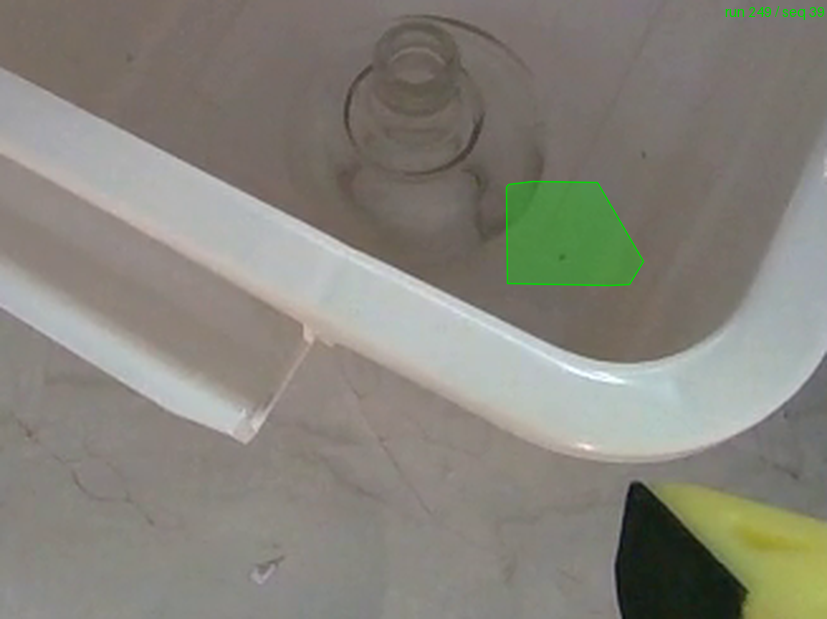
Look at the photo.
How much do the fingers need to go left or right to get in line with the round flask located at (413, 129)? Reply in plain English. The side offset from the fingertips to the round flask located at (413, 129) works out to 1.2 inches to the right.
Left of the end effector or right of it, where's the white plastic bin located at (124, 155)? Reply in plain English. Relative to the gripper, the white plastic bin located at (124, 155) is on the left.
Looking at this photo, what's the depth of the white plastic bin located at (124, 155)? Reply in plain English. Seen from the camera, the white plastic bin located at (124, 155) lies at a depth of 6.6 inches.
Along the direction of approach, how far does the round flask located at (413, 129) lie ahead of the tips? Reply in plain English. The forward offset of the round flask located at (413, 129) from the gripper's fingertips along the tool axis is 6.9 inches.
